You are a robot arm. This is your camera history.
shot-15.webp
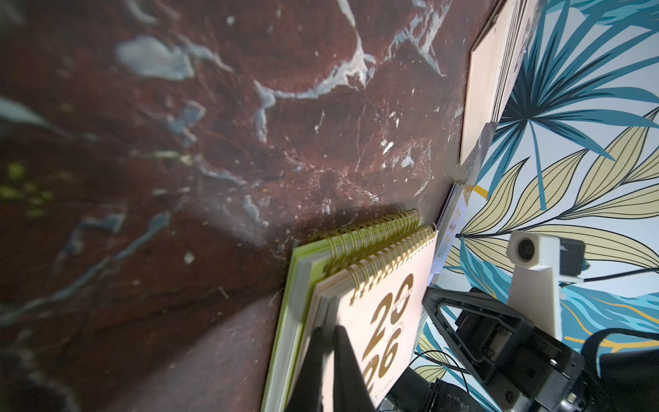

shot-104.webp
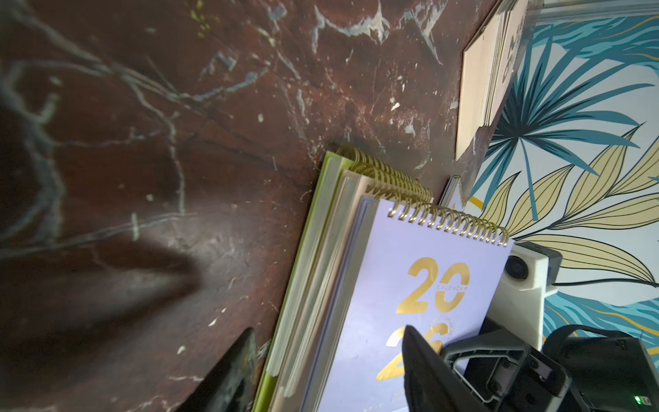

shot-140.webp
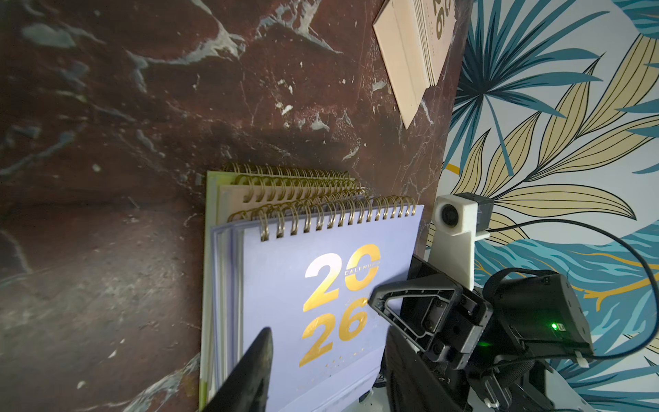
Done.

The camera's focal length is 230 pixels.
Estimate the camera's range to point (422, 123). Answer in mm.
410 mm.
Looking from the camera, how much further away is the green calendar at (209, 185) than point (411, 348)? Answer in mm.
61 mm.
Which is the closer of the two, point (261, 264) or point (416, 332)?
Point (261, 264).
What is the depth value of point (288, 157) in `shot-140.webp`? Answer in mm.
190 mm.
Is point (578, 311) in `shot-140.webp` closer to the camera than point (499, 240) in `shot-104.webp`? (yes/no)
No.
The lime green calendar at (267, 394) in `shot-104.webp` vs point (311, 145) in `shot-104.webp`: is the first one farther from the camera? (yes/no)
Yes.
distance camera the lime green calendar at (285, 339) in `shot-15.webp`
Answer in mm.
104 mm.
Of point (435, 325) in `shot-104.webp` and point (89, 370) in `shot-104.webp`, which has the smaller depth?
Point (89, 370) in `shot-104.webp`.
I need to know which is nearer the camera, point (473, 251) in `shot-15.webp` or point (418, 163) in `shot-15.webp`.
Point (418, 163) in `shot-15.webp`.
